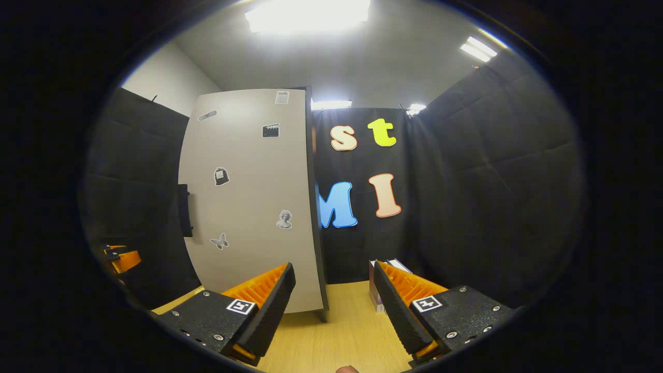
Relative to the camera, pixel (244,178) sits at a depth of 40.7 cm.
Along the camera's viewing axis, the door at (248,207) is 39.7 cm out.
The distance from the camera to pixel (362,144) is 102.9 cm.
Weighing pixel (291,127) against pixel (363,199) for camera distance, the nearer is pixel (291,127).
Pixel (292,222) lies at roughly 40.0 cm from the camera.
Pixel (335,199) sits 93.1 cm from the camera.
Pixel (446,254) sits 67.5 cm from the camera.
